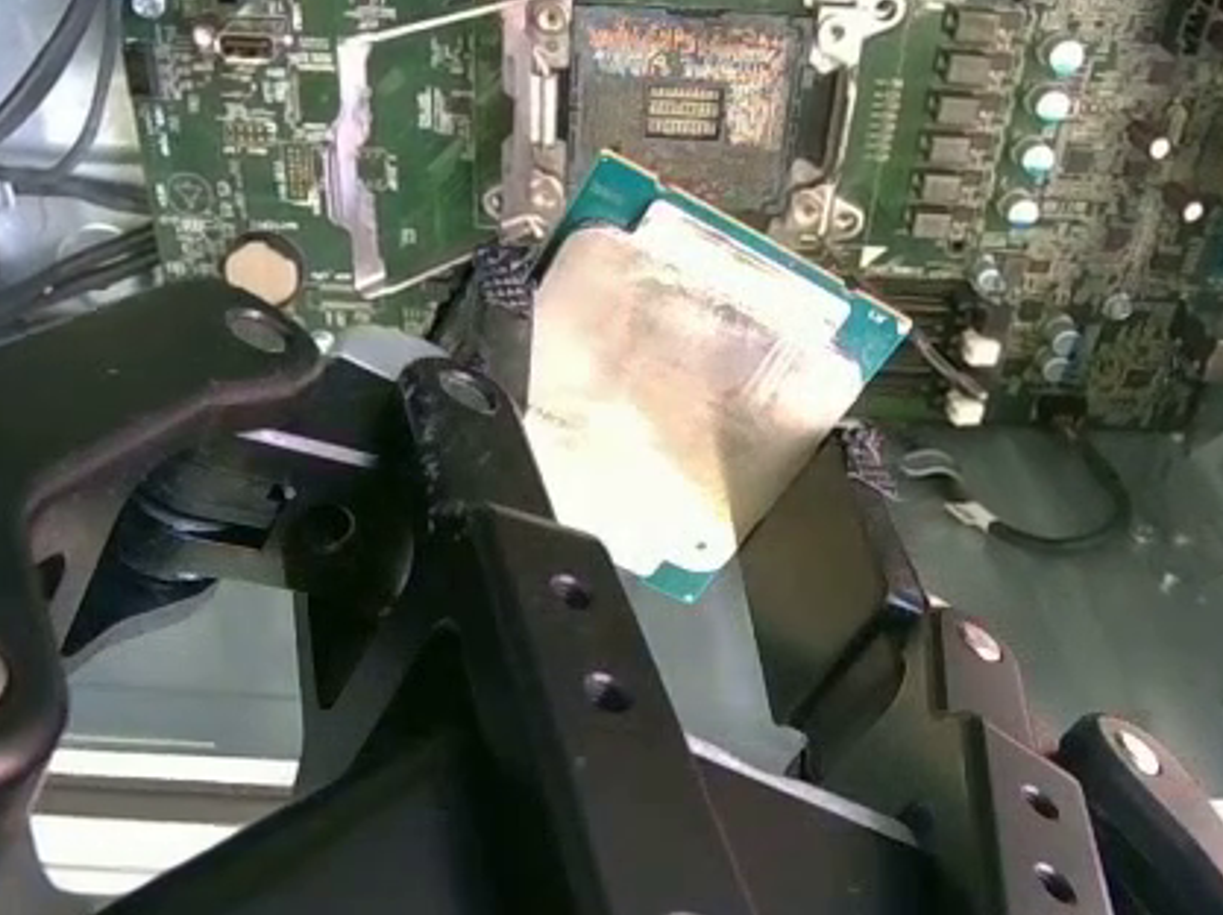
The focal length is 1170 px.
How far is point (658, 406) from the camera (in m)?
0.146
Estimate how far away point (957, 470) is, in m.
0.334
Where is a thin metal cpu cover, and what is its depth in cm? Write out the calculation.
Position in the image: (696, 356)
Opposite edges: (536, 303), (798, 465)
Apparent size = √((798 - 536)² + (465 - 303)²) = 308 px
True size ≈ 4.0 cm
Depth = focal length × true size / apparent size = 1170 × 4.0 / 308 = 15.2 cm
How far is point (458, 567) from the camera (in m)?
0.090
